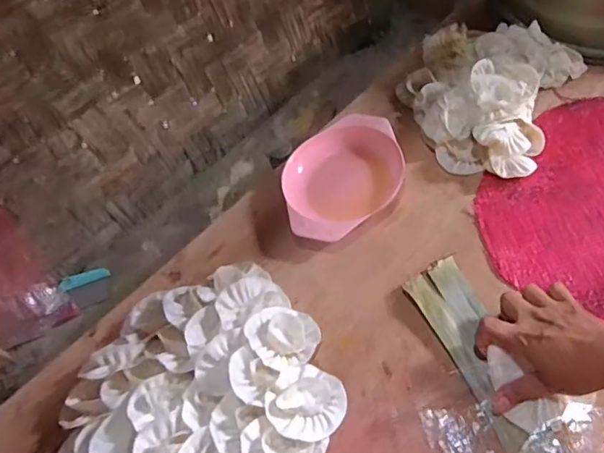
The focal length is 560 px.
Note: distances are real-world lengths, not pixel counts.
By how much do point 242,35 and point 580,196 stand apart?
0.535 metres

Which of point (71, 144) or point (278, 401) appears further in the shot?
point (71, 144)

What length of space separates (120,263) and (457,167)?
0.482 m

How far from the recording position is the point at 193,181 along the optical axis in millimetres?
922

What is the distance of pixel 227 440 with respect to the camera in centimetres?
53.6

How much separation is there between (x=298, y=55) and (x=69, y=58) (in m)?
0.341

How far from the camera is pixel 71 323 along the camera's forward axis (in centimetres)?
82.5

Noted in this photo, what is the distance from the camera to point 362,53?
992 millimetres

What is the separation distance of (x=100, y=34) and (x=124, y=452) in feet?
1.536

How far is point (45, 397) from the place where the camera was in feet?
2.176

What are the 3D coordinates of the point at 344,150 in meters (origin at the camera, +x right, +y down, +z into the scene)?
(0.057, -0.095, 0.703)

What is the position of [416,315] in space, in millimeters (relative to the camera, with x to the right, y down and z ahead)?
(120, 92, 571)

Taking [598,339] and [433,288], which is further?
[433,288]

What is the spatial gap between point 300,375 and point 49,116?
1.443 feet

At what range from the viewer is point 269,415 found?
53.5 cm

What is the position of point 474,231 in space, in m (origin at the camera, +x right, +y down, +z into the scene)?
(0.198, 0.006, 0.614)

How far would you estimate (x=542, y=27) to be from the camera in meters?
0.738

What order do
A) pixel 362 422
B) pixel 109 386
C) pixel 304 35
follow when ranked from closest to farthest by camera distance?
pixel 362 422 < pixel 109 386 < pixel 304 35

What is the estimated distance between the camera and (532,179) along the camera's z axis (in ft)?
2.069

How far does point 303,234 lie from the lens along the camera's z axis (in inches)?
25.98

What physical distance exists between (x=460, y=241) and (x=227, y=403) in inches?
11.36

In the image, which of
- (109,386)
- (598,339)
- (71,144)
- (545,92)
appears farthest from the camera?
(71,144)

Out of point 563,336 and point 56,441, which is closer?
point 563,336
